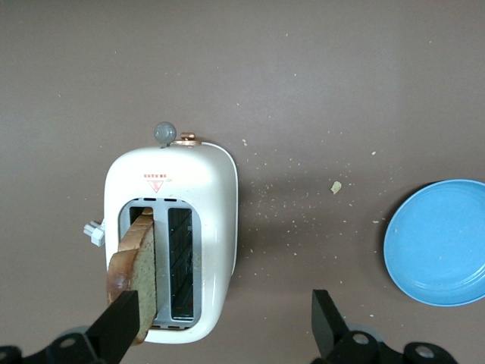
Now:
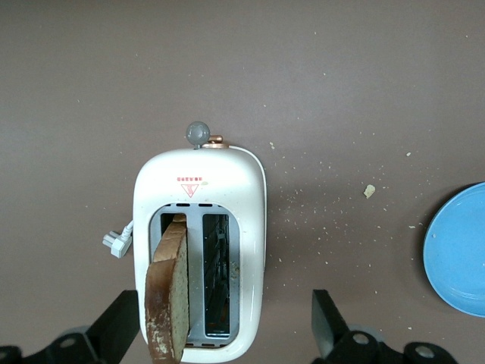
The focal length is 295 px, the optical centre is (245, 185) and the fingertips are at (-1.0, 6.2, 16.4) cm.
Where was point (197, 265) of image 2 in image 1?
[163, 254]
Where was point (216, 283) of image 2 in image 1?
[188, 272]
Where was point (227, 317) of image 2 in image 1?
[192, 302]
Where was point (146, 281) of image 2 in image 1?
[109, 269]
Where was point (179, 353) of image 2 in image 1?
[143, 333]
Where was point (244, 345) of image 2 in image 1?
[207, 328]
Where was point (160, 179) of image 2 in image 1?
[128, 175]
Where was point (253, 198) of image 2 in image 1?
[215, 194]
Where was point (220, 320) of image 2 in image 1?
[187, 305]
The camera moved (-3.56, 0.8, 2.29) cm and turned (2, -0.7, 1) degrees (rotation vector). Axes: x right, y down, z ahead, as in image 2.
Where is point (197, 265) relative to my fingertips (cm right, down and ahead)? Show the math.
Same point in image 1: (163, 254)
Lens distortion: small
Without the rotation = (163, 254) rotated by (-2, 0.7, -1) degrees = (167, 266)
Parallax in x = 167 - 197 = -30 px
Pixels from centre = 167 - 245 = -78 px
Depth = (focal length * move right - pixels from centre * move ahead) / parallax = (295 * (-3.56) - (-78) * 2.29) / (-30) = (-1050.2 - (-178.62)) / (-30) = -871.58 / (-30) = 29.1 cm
Right of the camera = (x - centre x) * depth / focal length = (197 - 245) * 29.1 / 295 = -4.7 cm
Down from the camera = (y - centre y) * depth / focal length = (265 - 185) * 29.1 / 295 = 7.9 cm
Offset = (right, down, depth) - fingertips = (-4.7, 7.9, 29.1) - (-1.0, 6.2, 16.4) = (-3.7, 1.7, 12.7) cm
Between the fingers? no
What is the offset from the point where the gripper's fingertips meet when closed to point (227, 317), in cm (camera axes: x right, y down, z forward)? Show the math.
Same point in image 1: (192, 302)
Lens distortion: small
Without the rotation = (192, 302) rotated by (-2, 0.7, -1) degrees = (197, 315)
Parallax in x = 197 - 227 = -30 px
Pixels from centre = 197 - 245 = -48 px
Depth = (focal length * move right - pixels from centre * move ahead) / parallax = (295 * (-3.56) - (-48) * 2.29) / (-30) = (-1050.2 - (-109.92)) / (-30) = -940.28 / (-30) = 31.3 cm
Right of the camera = (x - centre x) * depth / focal length = (227 - 245) * 31.3 / 295 = -1.9 cm
Down from the camera = (y - centre y) * depth / focal length = (317 - 185) * 31.3 / 295 = 14.0 cm
Offset = (right, down, depth) - fingertips = (-1.9, 14.0, 31.3) - (-1.0, 6.2, 16.4) = (-0.9, 7.8, 14.9) cm
Between the fingers? no
